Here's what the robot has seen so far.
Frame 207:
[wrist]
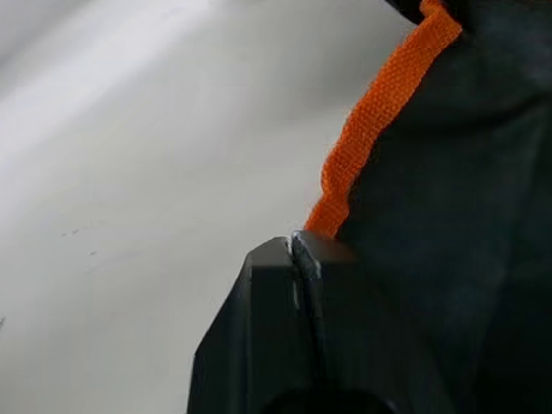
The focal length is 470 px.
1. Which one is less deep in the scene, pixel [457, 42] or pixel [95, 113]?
Pixel [457, 42].
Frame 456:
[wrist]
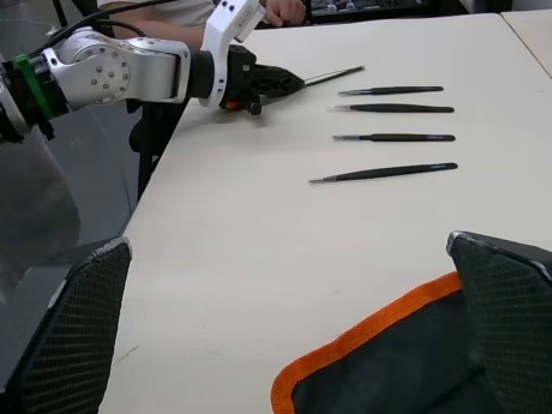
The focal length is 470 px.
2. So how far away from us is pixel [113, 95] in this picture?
Approx. 17.1 inches.
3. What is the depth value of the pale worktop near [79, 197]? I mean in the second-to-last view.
Approx. 6.7 inches.
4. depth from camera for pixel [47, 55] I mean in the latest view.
Approx. 15.9 inches.
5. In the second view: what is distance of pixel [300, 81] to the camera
Approx. 21.0 inches.
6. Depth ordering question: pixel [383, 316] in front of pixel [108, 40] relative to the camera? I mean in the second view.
Yes.
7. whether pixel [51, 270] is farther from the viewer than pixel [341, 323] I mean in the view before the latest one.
Yes.
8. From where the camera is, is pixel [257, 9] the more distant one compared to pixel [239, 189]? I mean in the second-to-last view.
Yes.
